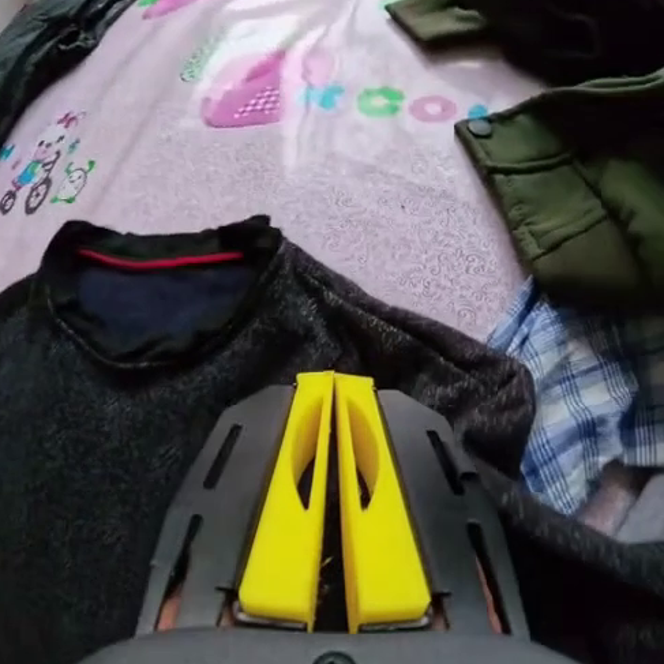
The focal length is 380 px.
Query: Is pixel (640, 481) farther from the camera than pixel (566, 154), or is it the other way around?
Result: pixel (566, 154)
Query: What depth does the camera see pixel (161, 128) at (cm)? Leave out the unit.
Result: 37
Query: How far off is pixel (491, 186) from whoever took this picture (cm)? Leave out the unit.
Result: 27
